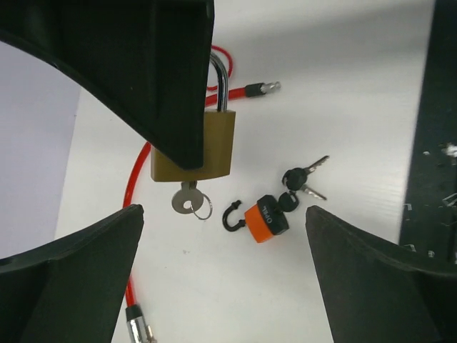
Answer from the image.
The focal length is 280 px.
- Sorting the brass padlock located at (208, 146) and the orange padlock located at (265, 218) by pixel row counted from the top, smallest first, which ends up first in the list: the orange padlock located at (265, 218) or the brass padlock located at (208, 146)?
= the brass padlock
- If y grows downward from the top of the photo, does the orange padlock located at (265, 218) have a smaller y than the brass padlock located at (208, 146)?
= no
